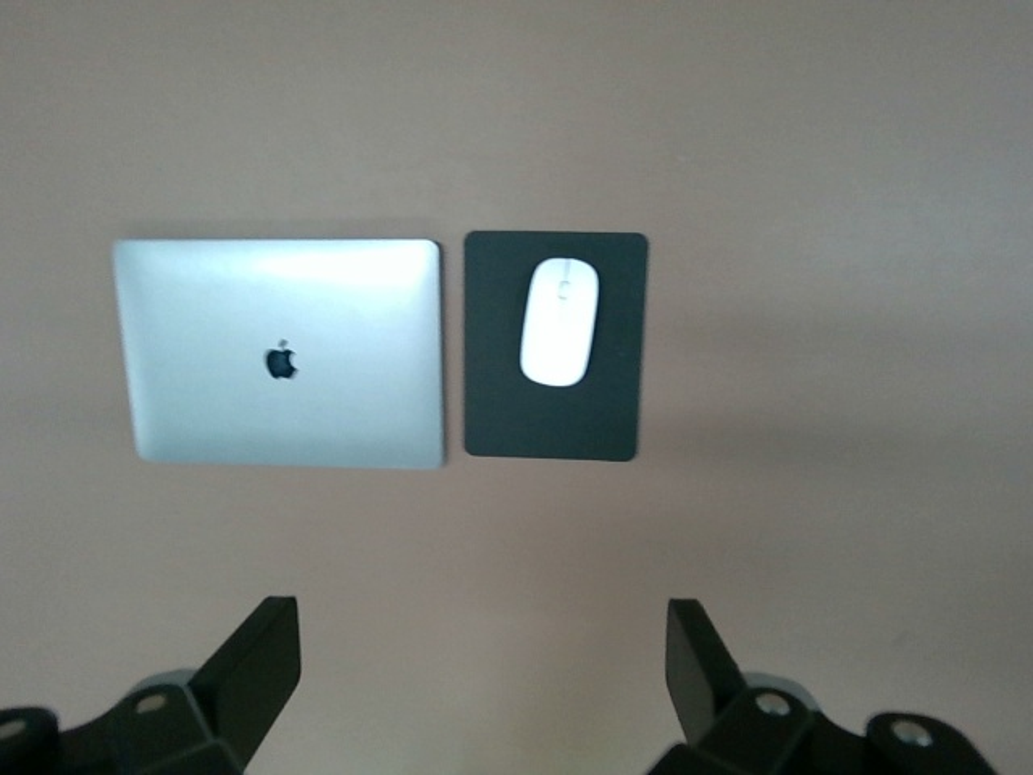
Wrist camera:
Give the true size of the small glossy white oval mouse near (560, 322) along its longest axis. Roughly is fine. 11 centimeters
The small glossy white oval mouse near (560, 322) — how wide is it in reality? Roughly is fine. 6 centimeters
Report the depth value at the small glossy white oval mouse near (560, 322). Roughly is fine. 55 centimeters
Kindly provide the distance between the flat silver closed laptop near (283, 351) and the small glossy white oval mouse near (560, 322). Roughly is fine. 26 centimeters
